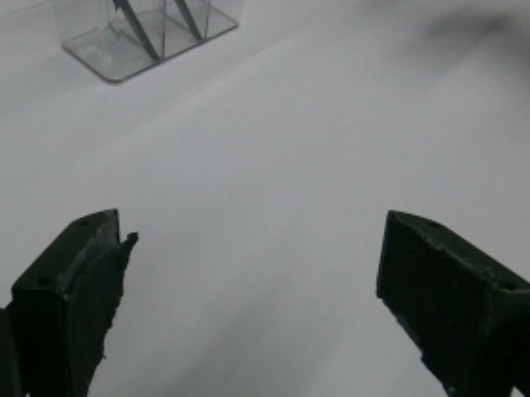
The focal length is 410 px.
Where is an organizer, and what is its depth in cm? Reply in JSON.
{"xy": [127, 25], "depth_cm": 24.0}
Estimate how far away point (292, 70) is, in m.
0.297
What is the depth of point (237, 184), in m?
0.227
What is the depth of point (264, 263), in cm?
20.0
